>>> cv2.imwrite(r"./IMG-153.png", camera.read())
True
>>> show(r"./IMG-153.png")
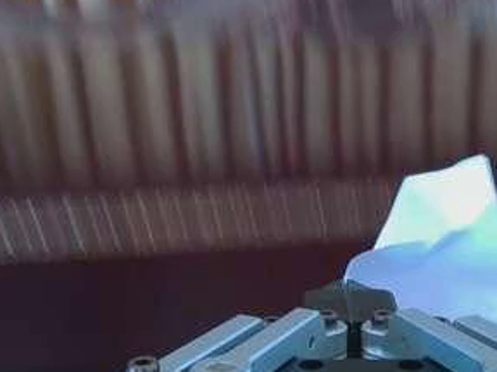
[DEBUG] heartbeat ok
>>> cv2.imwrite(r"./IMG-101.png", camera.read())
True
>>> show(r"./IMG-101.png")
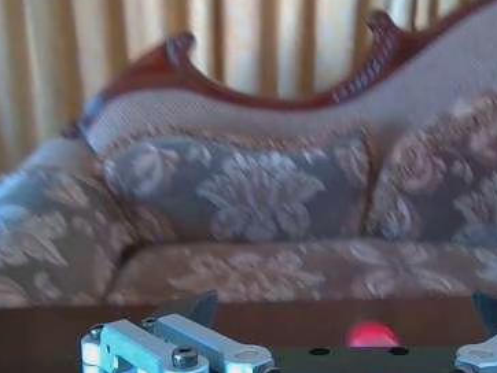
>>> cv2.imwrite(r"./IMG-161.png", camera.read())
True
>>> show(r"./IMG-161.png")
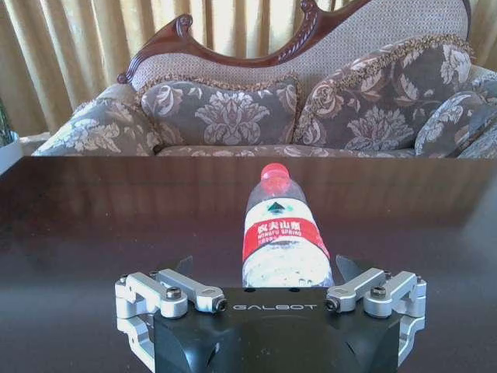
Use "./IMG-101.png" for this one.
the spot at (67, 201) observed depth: 4.2 ft
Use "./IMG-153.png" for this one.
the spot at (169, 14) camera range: 6.2 ft
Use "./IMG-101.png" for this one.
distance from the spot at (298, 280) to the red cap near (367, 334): 2.8 ft
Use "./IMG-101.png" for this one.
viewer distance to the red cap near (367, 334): 1.2 ft
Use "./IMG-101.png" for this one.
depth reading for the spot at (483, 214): 4.5 ft
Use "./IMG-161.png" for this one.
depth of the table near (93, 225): 1.1 ft
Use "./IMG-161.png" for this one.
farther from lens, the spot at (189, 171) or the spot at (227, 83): the spot at (227, 83)
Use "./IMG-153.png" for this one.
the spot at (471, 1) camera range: 5.5 ft
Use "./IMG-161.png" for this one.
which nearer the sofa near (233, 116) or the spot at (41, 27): the sofa near (233, 116)
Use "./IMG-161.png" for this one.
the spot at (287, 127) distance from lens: 4.5 ft
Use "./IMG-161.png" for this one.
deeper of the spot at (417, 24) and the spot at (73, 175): the spot at (417, 24)
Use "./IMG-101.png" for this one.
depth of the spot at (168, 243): 4.6 ft
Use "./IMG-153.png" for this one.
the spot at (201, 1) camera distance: 6.3 ft
